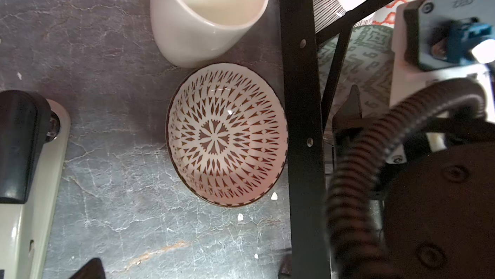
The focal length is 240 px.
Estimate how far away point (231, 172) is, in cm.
23.5
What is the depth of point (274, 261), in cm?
26.5
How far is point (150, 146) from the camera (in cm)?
22.8
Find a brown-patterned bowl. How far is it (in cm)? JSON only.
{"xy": [226, 140], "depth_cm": 24.6}
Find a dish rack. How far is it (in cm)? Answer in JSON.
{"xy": [299, 34], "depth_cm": 24.8}
